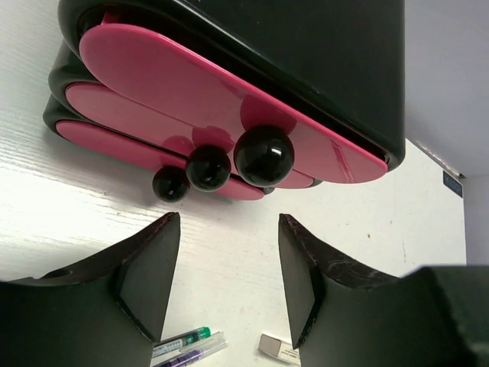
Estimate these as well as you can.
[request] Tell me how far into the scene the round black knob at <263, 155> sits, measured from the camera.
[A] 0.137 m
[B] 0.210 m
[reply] A
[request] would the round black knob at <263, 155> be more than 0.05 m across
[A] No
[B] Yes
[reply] A
